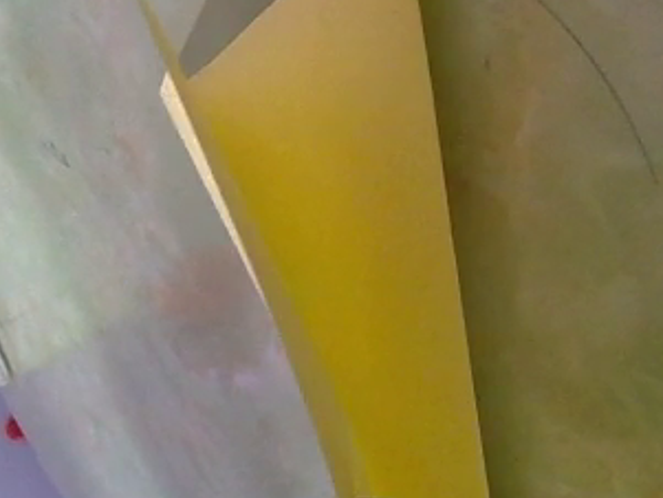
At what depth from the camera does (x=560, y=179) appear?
0.292ft

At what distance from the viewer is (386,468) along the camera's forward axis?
4.68 inches

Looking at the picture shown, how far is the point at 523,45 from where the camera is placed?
8.4cm

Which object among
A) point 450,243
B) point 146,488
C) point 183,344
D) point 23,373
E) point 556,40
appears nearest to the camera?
point 556,40

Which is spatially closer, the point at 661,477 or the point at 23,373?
the point at 661,477

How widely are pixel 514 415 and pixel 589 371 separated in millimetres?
19

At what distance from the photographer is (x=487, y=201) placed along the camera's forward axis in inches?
3.93

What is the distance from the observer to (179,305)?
0.21 m

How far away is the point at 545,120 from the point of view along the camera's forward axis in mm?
87

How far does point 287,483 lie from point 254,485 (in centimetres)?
2.7

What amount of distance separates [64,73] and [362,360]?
0.399 ft

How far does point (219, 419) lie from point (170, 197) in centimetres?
7.4

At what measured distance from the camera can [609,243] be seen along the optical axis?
0.289 feet

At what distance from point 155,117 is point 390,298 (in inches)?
3.14

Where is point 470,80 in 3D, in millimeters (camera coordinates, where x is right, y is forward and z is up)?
(15, 93, 18)

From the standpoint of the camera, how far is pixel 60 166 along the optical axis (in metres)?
0.24

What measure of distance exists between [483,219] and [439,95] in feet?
0.05

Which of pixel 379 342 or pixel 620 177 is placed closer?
pixel 620 177

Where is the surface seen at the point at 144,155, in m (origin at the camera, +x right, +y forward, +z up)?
(-0.040, 0.182, 0.020)

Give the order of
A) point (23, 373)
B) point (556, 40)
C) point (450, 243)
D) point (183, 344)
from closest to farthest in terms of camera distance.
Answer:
point (556, 40) < point (450, 243) < point (183, 344) < point (23, 373)

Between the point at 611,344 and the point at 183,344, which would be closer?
the point at 611,344

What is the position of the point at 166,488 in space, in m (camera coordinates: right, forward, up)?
(-0.063, 0.329, -0.090)

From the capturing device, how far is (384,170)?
10.0cm
